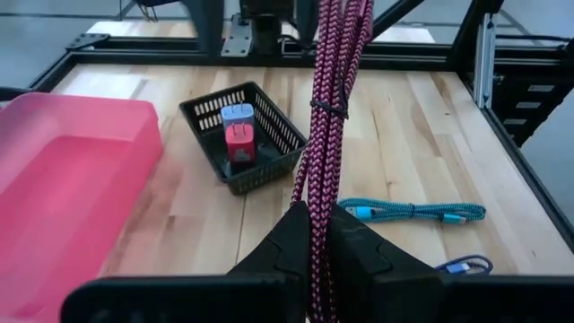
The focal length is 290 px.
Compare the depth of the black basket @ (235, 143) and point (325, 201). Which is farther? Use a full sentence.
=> When the black basket @ (235, 143) and point (325, 201) are compared by camera distance, the farther is the black basket @ (235, 143).
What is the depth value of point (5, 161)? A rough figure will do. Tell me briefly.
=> The z-distance from the camera to point (5, 161) is 14 inches.
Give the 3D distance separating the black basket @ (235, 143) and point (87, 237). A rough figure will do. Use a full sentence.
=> The actual distance between the black basket @ (235, 143) and point (87, 237) is close to 7 inches.
